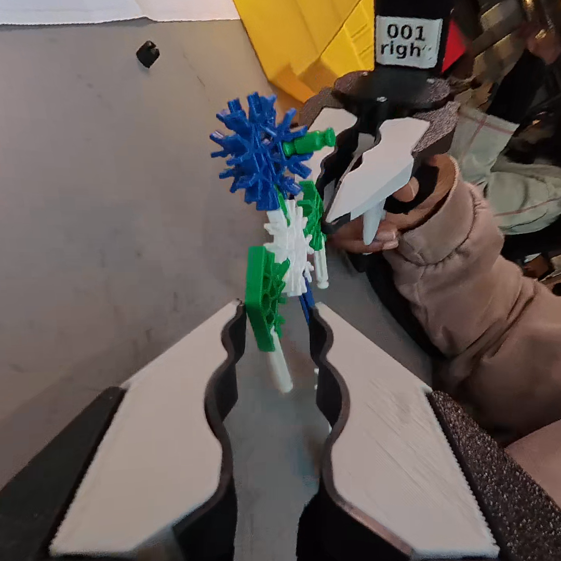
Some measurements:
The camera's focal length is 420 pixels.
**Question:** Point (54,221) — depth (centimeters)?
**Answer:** I'd estimate 15.6 centimeters.

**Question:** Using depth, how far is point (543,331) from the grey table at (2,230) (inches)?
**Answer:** Around 17.6 inches, point to point.

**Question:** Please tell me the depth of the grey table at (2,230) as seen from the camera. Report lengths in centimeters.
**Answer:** Roughly 13.9 centimeters.

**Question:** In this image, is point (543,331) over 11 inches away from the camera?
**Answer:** Yes

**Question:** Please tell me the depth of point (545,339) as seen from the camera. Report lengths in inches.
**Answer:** The depth is 15.9 inches.

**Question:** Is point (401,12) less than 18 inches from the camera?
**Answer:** Yes

